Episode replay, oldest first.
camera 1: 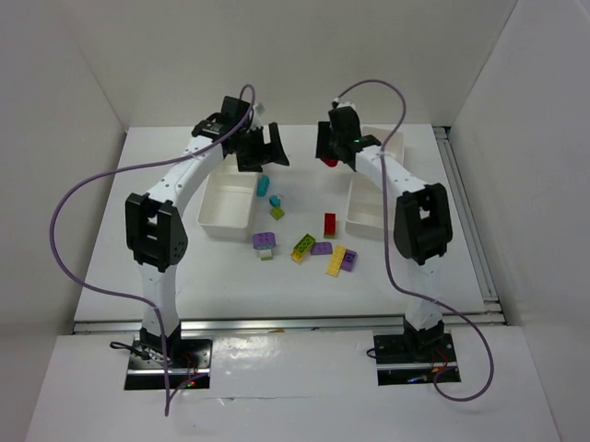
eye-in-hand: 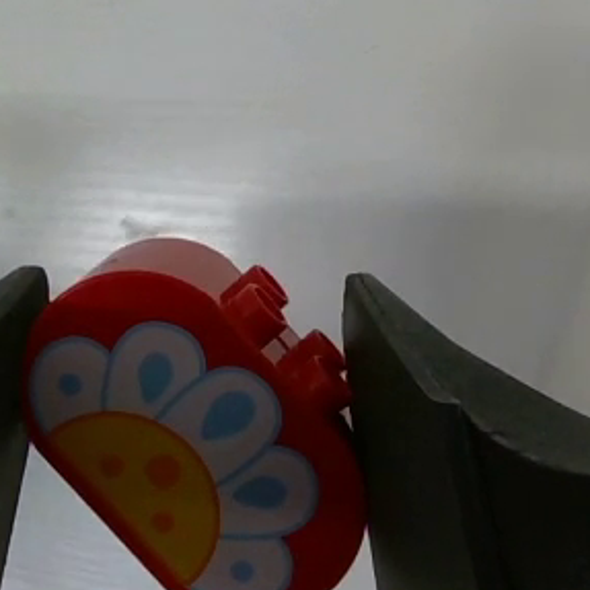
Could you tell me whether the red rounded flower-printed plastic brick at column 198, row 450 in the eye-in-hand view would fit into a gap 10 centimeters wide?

yes

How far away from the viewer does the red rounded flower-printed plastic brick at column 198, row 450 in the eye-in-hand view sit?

about 12.3 centimeters

